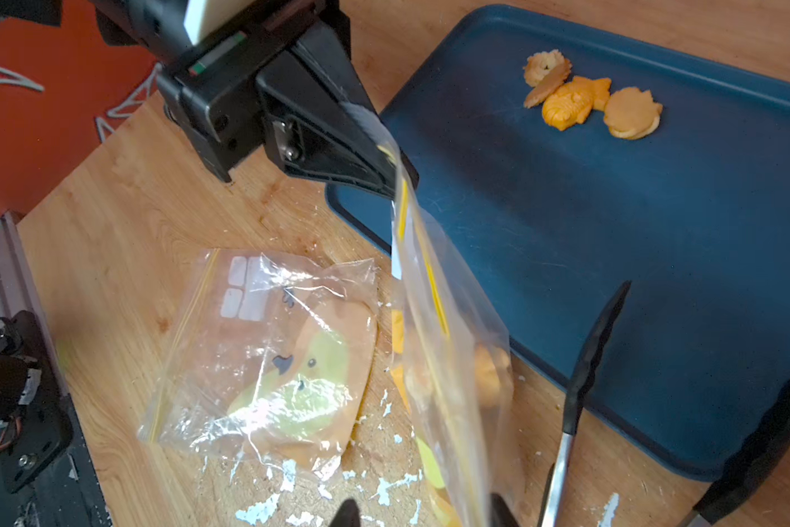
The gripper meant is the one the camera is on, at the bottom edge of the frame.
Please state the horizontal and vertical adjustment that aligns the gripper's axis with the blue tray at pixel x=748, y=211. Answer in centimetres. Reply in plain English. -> The sideways and vertical offset from the gripper's axis to the blue tray at pixel x=748, y=211 is 22.6cm to the right and 2.4cm up.
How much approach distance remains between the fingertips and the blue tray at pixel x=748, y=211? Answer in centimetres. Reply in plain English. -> In the pointing direction, the distance still to close between the jaws and the blue tray at pixel x=748, y=211 is 20.0cm.
